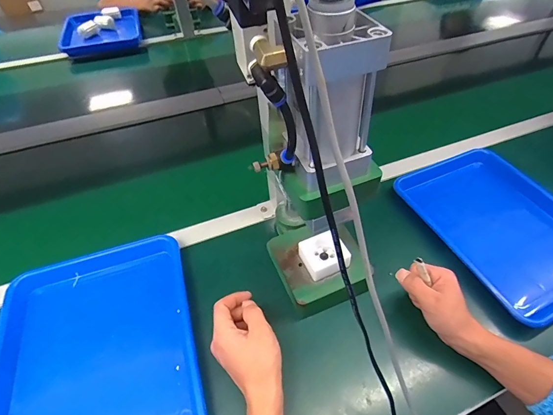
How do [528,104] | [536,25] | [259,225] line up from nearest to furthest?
[259,225], [528,104], [536,25]

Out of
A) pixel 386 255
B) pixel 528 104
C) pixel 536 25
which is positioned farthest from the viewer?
pixel 536 25

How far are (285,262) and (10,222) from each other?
627 mm

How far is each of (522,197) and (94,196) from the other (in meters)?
0.87

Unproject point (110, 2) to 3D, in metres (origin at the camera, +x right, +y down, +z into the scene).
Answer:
(-0.678, -0.844, 1.484)

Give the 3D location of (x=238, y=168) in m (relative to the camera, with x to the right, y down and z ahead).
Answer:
(-0.080, -0.085, 0.763)

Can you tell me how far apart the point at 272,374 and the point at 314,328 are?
0.20m

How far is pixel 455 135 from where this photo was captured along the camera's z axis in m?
1.28

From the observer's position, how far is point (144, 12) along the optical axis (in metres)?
1.45

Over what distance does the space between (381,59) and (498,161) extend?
21.68 inches

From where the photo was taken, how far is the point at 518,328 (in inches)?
18.34

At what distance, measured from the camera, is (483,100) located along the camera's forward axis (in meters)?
1.06

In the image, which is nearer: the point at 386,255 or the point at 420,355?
the point at 420,355

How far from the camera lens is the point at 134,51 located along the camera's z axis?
1251 mm

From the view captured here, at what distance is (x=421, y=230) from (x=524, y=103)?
0.82m

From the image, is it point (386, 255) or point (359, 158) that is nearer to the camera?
point (359, 158)

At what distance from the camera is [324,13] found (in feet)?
0.83

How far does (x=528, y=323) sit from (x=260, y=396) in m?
0.38

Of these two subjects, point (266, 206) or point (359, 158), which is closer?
point (359, 158)

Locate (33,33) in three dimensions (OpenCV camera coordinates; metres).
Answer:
(-0.986, -0.711, 1.503)

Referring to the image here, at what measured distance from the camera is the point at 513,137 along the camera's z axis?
2.531 ft

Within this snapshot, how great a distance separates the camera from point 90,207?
2.576 feet

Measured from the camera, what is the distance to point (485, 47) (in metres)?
1.25
